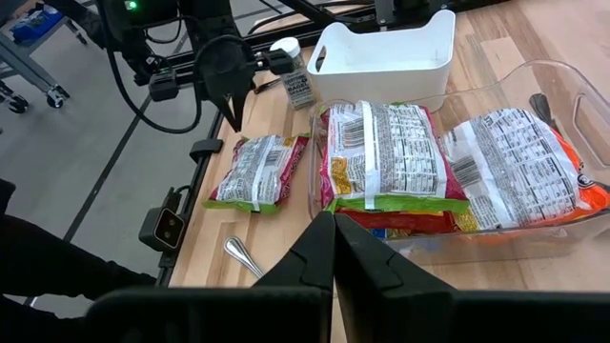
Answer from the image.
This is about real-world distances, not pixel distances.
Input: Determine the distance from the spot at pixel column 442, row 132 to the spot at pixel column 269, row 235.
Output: 27 centimetres
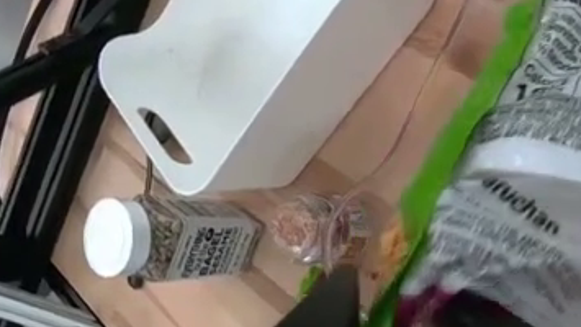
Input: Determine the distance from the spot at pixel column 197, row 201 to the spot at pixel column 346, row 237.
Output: 10 centimetres
